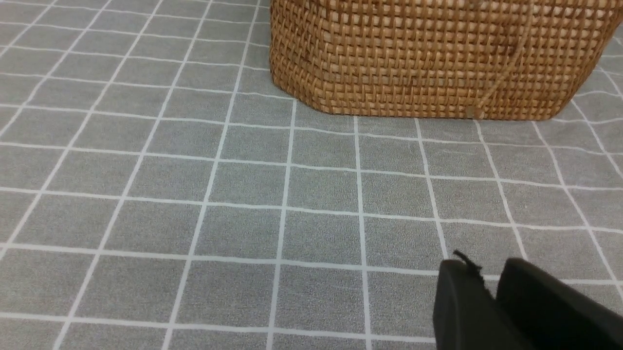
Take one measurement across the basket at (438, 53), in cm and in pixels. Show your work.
True span: about 24.2 cm
Opposite edges: (269, 60), (598, 60)
Apparent span = 598 - 269 = 329 px
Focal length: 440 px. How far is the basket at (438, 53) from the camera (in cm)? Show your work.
Depth = focal length * true span / apparent span = 440 * 24.2 / 329 = 32.4 cm
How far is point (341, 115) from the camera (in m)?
0.336
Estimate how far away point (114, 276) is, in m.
0.225
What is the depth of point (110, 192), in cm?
26.4
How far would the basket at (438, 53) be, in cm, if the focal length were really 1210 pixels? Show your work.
Depth = focal length * true span / apparent span = 1210 * 24.2 / 329 = 89.0 cm
